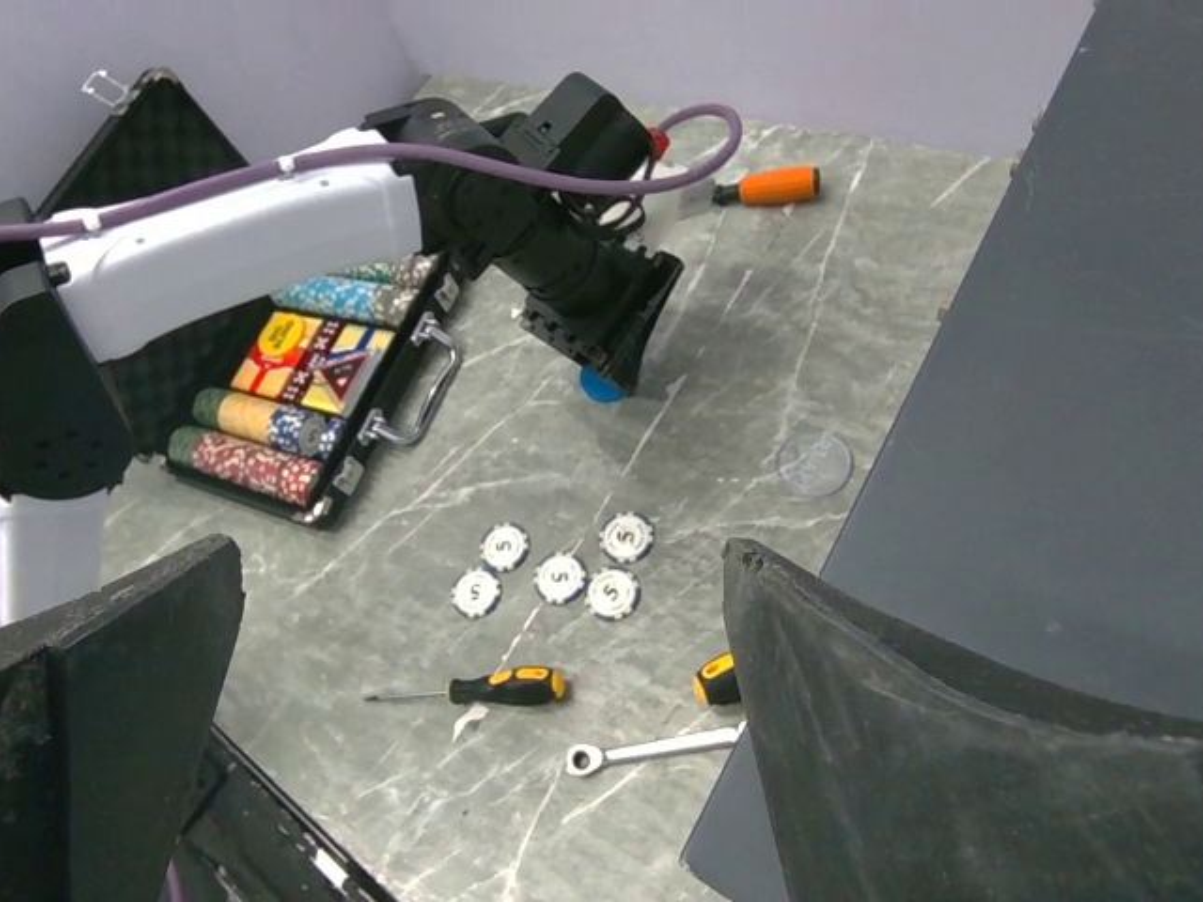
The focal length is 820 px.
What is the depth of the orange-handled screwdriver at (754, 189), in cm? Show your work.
Real size ~ 8.9 cm
Edges: (712, 195), (819, 181)
Size in pixels = sqrt((819 - 712)**2 + (195 - 181)**2) = 108 px
Distance from the camera = focal length * real size / size in pixels = 820 * 8.9 / 108 = 67.6 cm
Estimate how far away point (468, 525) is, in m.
0.66
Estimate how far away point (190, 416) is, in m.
0.79
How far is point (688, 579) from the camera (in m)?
0.57
